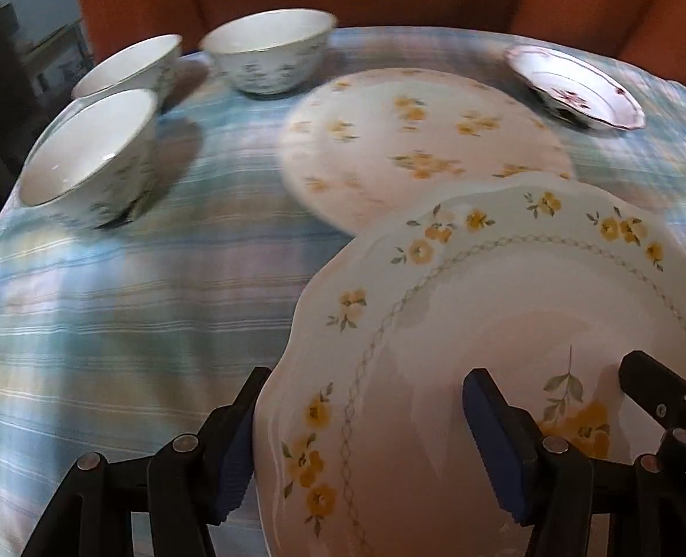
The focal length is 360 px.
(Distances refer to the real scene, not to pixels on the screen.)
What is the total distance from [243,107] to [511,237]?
0.924 feet

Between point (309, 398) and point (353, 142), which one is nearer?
point (309, 398)

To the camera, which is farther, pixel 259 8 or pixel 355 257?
pixel 259 8

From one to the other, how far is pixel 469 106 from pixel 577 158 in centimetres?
11.4

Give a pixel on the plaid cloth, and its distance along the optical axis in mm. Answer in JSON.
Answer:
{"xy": [135, 293], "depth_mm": 204}

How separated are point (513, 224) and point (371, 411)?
0.297ft

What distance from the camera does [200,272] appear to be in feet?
0.69

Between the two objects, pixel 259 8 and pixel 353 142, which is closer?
pixel 353 142

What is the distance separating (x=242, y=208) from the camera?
23.6 centimetres

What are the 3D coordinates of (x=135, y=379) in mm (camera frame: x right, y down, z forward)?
(-121, 58, 175)

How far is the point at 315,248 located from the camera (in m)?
0.22

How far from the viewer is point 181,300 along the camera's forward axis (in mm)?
201

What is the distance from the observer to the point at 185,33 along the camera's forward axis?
36.1 centimetres

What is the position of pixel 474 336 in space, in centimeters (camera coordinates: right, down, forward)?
(4.9, 2.2, 12.6)

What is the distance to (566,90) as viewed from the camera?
316mm

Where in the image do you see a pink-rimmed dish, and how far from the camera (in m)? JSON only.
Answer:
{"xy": [578, 90], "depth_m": 0.317}

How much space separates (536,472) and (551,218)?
107 mm

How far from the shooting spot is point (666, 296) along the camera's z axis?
112 millimetres

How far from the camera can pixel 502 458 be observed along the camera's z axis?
72 millimetres

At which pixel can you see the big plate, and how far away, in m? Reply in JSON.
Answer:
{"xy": [511, 339], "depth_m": 0.126}
